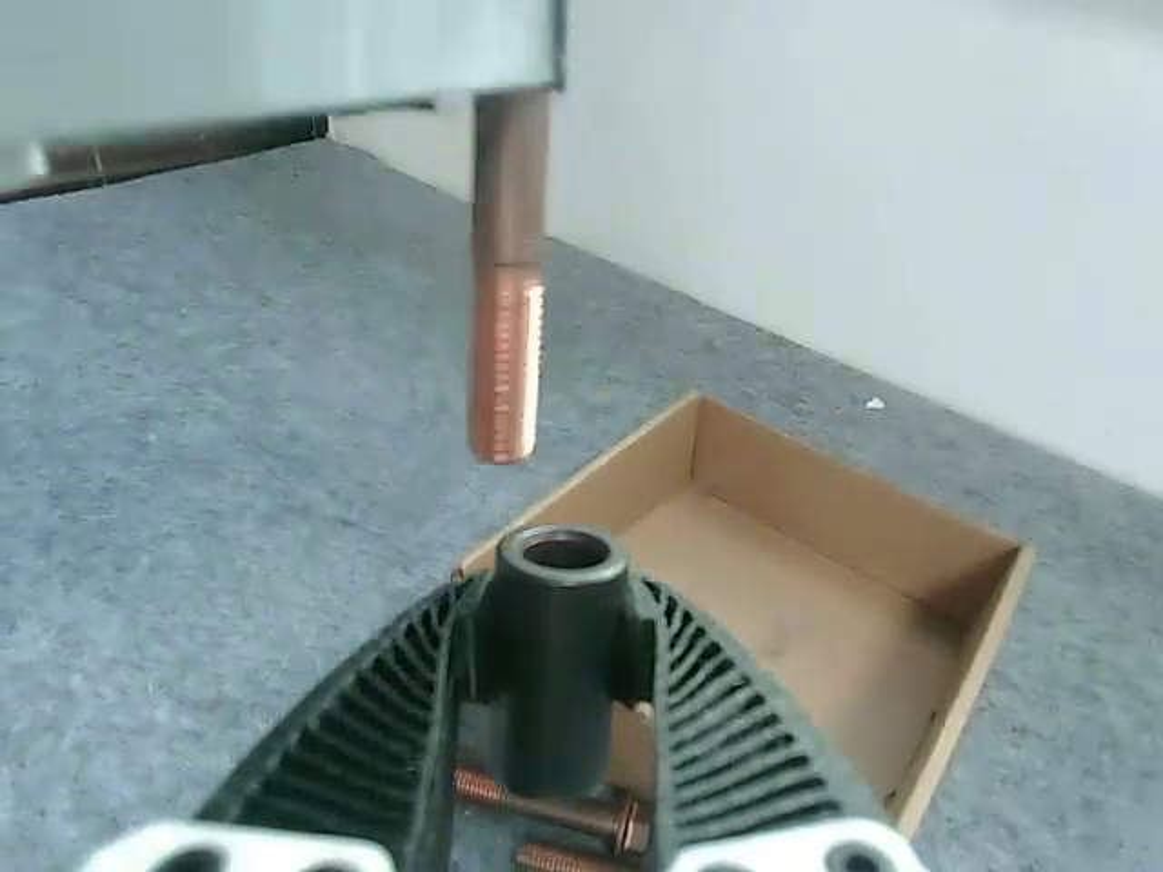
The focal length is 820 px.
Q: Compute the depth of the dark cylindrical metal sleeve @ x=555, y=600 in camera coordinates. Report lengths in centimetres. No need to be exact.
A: 11 centimetres
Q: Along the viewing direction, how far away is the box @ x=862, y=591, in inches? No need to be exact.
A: 14 inches
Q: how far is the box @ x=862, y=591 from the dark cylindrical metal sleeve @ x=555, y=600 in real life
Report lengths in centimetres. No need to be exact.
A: 28 centimetres
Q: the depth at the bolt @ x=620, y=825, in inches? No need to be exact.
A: 10 inches
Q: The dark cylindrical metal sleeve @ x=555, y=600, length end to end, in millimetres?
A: 39 millimetres
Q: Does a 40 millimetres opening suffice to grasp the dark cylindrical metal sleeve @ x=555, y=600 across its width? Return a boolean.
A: true
